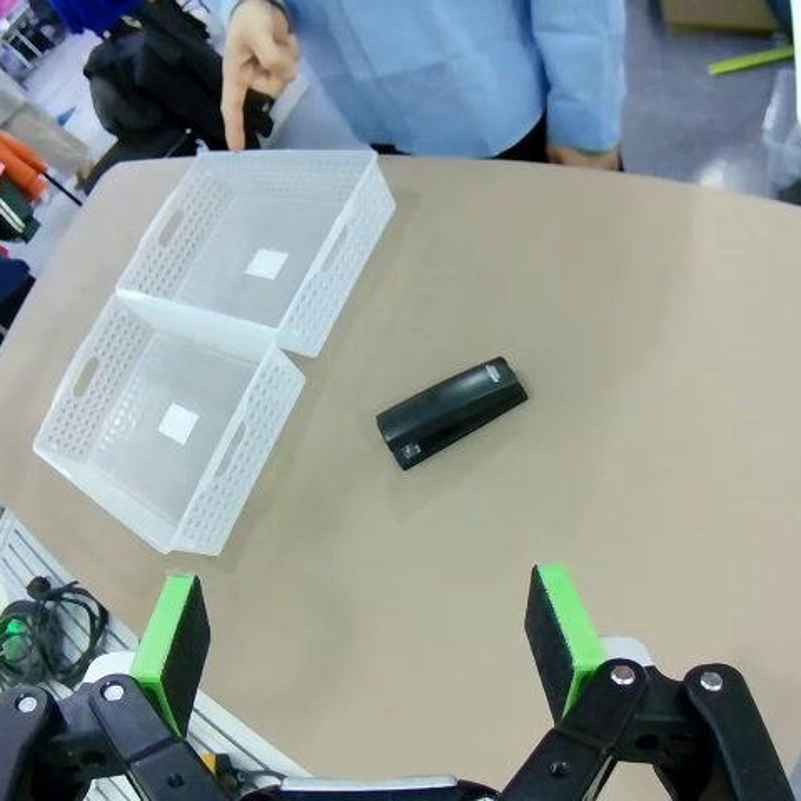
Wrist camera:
Next: overall length of the black stapler. Reply in plain English. -> The object referred to as the black stapler is roughly 11.1 centimetres long.
I'd like the distance from the camera to the black stapler. Reply in plain English. -> From the viewpoint of this photo, the black stapler is 45.7 centimetres away.
